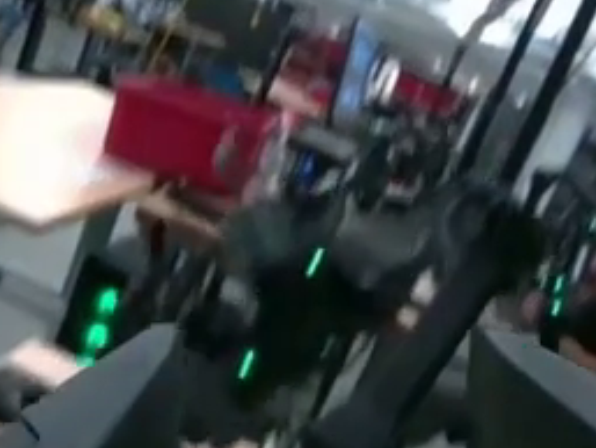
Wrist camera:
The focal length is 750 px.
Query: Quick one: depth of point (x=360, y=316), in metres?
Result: 0.531 metres from the camera.
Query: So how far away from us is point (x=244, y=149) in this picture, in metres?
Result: I'd say 2.167 metres.
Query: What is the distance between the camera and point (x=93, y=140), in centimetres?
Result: The depth is 229.9 centimetres.
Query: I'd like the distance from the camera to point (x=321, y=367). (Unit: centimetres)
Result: Roughly 52.6 centimetres.
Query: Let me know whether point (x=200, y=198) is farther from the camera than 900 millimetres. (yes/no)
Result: Yes.
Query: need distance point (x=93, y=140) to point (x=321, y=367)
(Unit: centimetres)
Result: Around 192.2 centimetres.
